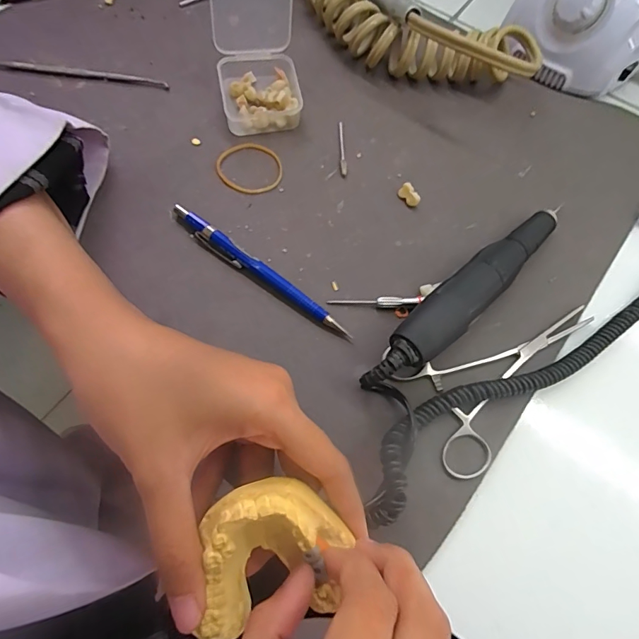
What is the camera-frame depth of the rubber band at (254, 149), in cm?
29.5
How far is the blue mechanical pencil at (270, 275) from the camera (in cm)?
26.3
